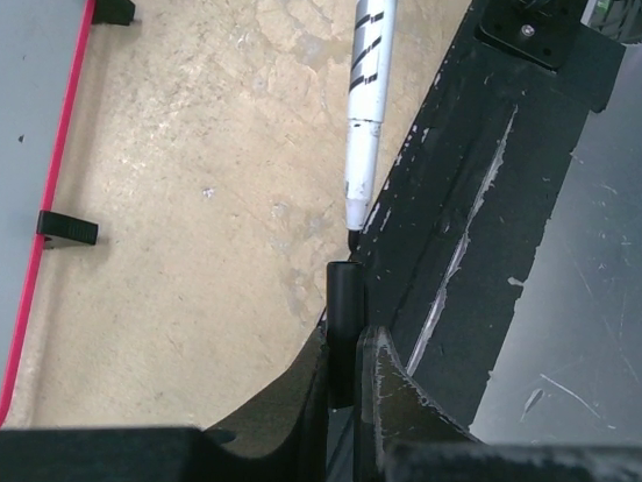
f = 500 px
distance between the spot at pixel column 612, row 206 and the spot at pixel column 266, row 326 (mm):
250
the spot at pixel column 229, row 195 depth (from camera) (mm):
325
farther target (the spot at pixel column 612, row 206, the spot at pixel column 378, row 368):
spot at pixel column 612, row 206
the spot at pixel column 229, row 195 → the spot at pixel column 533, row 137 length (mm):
211
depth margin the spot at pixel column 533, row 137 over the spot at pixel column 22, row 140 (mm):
55
